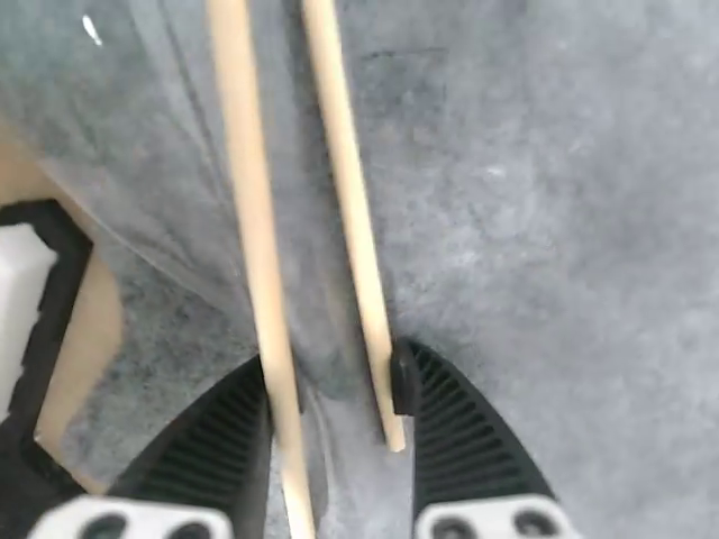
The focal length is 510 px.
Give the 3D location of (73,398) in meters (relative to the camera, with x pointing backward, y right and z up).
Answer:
(-0.128, -0.075, -0.032)

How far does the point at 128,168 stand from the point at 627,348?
121 mm

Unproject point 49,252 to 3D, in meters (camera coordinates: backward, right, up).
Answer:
(-0.113, -0.071, 0.004)

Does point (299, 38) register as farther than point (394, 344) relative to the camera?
No

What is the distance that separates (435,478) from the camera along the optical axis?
8.6cm

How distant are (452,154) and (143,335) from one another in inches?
3.30

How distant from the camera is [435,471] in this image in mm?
88

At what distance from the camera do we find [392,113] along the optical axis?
0.342 feet

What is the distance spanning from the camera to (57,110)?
0.106 meters

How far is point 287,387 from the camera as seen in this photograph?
0.106 meters

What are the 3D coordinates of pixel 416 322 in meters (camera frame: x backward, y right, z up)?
(-0.120, 0.011, -0.013)

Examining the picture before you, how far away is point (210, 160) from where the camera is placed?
10.9 centimetres

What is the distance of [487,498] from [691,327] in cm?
7.2

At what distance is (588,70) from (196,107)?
8.0cm

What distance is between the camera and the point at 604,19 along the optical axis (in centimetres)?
9.8

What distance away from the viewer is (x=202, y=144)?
10.8cm

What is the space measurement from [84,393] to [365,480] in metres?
0.075

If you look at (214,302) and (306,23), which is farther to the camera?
(214,302)

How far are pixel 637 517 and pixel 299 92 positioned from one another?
0.456ft

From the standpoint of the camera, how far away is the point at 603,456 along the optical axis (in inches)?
5.16
